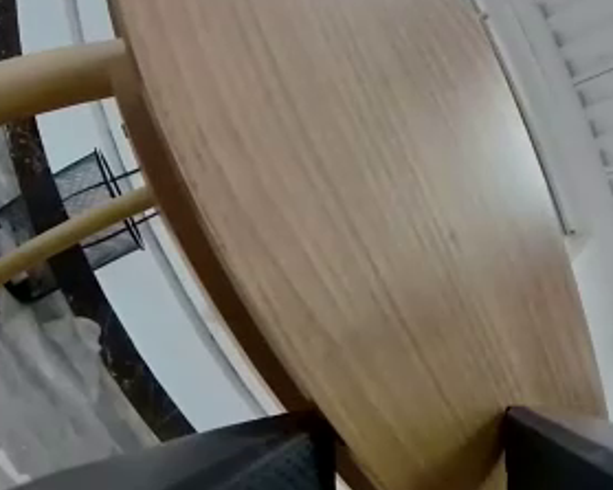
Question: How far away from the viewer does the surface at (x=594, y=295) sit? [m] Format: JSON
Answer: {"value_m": 1.67}

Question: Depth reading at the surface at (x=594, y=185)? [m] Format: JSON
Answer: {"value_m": 1.70}

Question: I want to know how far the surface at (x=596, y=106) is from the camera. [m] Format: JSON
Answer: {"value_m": 1.57}

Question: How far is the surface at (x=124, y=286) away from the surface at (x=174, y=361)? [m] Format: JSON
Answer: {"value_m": 0.26}

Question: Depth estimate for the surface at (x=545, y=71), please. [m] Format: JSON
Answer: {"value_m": 1.63}

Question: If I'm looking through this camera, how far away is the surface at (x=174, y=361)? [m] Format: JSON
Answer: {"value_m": 1.01}

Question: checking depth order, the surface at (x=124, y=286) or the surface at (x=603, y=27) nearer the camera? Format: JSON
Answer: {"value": "surface at (x=124, y=286)"}

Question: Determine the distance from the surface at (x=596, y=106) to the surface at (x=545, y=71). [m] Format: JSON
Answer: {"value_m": 0.45}

